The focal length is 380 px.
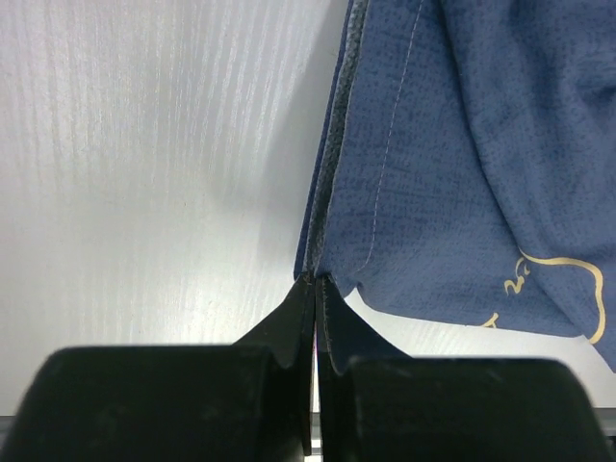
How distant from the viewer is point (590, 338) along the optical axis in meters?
0.238

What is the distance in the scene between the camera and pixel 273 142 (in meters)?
0.150

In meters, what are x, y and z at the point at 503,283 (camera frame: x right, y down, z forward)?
(0.111, 0.030, 0.218)

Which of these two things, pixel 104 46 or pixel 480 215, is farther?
pixel 480 215

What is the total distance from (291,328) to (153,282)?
0.357 ft

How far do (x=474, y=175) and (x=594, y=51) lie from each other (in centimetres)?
6.3

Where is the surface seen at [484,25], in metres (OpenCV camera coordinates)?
(0.063, -0.075, 0.136)

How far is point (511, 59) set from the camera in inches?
5.75

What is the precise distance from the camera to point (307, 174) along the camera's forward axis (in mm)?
160

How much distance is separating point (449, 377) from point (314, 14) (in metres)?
0.131

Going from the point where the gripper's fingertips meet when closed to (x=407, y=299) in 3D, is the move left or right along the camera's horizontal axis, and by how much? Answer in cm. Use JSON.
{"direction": "right", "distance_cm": 5.1}

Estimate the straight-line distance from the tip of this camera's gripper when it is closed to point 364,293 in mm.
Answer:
54

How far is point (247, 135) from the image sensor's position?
14.6 centimetres

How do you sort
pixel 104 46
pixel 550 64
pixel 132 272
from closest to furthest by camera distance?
pixel 104 46 < pixel 550 64 < pixel 132 272

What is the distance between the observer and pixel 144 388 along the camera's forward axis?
3.2cm

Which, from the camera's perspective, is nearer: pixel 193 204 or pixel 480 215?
pixel 193 204

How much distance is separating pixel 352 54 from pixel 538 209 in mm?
120

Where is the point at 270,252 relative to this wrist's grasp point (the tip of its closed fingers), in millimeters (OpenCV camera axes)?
(-21, -9, 27)

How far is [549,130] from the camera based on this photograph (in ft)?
0.528

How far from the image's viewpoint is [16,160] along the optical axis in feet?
0.447

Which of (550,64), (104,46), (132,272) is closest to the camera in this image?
(104,46)

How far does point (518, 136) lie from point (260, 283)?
0.135 m

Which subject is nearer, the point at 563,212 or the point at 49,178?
the point at 49,178

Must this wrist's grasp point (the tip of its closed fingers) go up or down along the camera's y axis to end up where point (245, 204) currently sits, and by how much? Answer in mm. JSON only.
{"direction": "up", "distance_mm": 31}

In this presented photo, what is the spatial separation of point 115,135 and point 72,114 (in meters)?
0.015

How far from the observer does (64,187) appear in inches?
5.66

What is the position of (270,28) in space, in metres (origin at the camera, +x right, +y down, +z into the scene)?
(-0.014, -0.070, 0.129)
